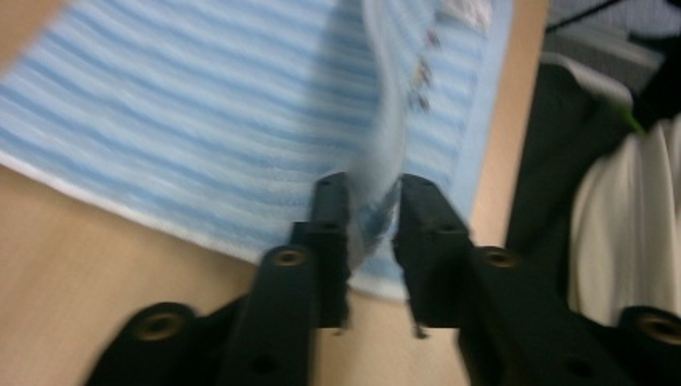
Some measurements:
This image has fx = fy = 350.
Judging by eye, pixel (145, 234) is 17.0 centimetres from the camera.
From pixel (338, 126) to pixel (145, 234) it is 11.4 centimetres.
Relative to the camera, pixel (490, 230) sits at a depth of 18.4 centimetres.
Relative to the camera, pixel (322, 106) sits at a depth of 20.0 centimetres.
Of pixel (567, 119) and pixel (338, 126), the lower depth value goes to pixel (338, 126).
Judging by eye, pixel (28, 316) is 15.4 centimetres from the camera.
The camera is separated from pixel (69, 121) by 18.8 centimetres.
As the crow flies, pixel (490, 230) to pixel (567, 119) is 11.5 centimetres.
